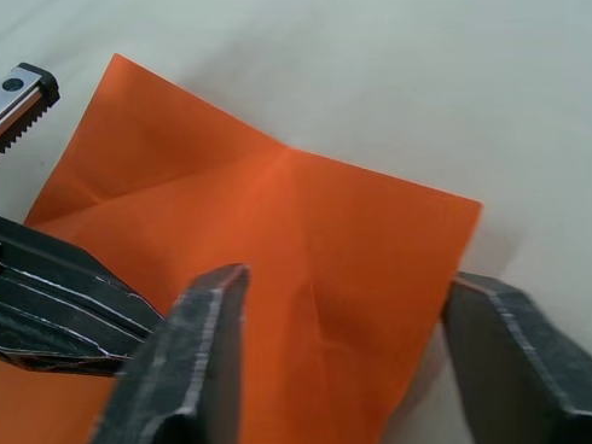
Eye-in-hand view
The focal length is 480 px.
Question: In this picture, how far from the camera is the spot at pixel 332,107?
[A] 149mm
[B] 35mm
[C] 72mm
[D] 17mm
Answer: A

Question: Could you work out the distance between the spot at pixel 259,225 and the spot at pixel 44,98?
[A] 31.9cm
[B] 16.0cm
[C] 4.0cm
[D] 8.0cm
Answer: D

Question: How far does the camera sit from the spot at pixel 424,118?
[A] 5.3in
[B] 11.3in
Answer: A

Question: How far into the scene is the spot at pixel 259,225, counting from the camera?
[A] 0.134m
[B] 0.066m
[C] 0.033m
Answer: A

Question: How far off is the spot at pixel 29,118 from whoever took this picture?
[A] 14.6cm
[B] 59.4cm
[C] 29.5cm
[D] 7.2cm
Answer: A

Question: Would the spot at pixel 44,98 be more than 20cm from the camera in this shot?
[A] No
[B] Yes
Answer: A

